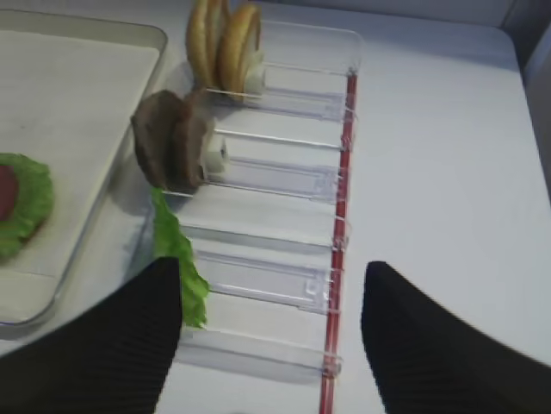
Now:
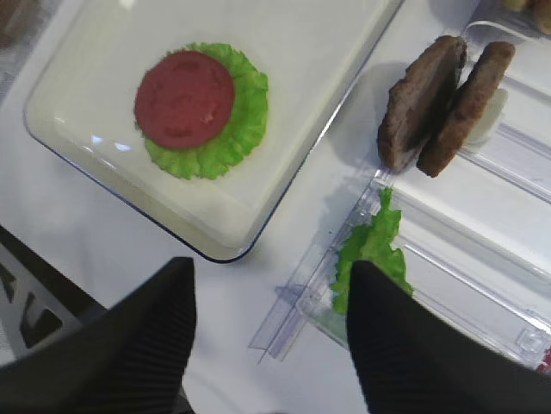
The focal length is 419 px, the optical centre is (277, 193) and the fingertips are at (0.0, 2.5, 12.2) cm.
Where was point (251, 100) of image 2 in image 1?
[35, 183]
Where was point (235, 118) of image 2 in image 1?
[22, 201]
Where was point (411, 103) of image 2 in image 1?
[146, 120]
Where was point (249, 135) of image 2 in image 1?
[37, 209]
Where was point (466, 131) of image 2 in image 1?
[187, 127]
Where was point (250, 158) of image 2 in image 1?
[44, 235]
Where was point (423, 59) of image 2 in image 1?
[148, 98]
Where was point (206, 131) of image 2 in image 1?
out of view
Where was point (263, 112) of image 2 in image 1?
[47, 189]
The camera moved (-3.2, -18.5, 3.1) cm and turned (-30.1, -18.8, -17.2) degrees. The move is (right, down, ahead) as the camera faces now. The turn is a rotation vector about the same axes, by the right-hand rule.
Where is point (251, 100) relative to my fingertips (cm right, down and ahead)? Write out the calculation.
Match in image 1: (35, 183)
Lens distortion: small
With the camera's turn undone = (35, 183) rotated by (30.1, 18.8, 17.2) degrees = (214, -105)
Shift in y = -105 - 100 = -205 px
Pixels from centre = -105 - 193 = -298 px
Depth = (focal length * move down - pixels from centre * move ahead) / shift = (419 * (-18.5) - (-298) * 3.1) / (-205) = (-7751.5 - (-923.8)) / (-205) = -6827.7 / (-205) = 33.3 cm
Right of the camera = (x - centre x) * depth / focal length = (251 - 277) * 33.3 / 419 = -2.1 cm
Down from the camera = (y - centre y) * depth / focal length = (100 - 193) * 33.3 / 419 = -7.4 cm
From the fingertips = (right, down, depth) - fingertips = (-2.1, -7.4, 33.3) - (0.0, 2.5, 12.2) = (-2.1, -9.9, 21.1) cm
Between the fingers? no
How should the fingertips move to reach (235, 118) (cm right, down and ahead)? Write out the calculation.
Match in image 1: (22, 201)
Lens distortion: small
With the camera's turn undone = (22, 201) rotated by (30.1, 18.8, 17.2) degrees = (201, -86)
Shift in y = -86 - 118 = -204 px
Pixels from centre = -86 - 193 = -279 px
Depth = (focal length * move down - pixels from centre * move ahead) / shift = (419 * (-18.5) - (-279) * 3.1) / (-204) = (-7751.5 - (-864.9)) / (-204) = -6886.6 / (-204) = 33.8 cm
Right of the camera = (x - centre x) * depth / focal length = (235 - 277) * 33.8 / 419 = -3.4 cm
Down from the camera = (y - centre y) * depth / focal length = (118 - 193) * 33.8 / 419 = -6.1 cm
From the fingertips = (right, down, depth) - fingertips = (-3.4, -6.1, 33.8) - (0.0, 2.5, 12.2) = (-3.4, -8.6, 21.6) cm
Between the fingers? no
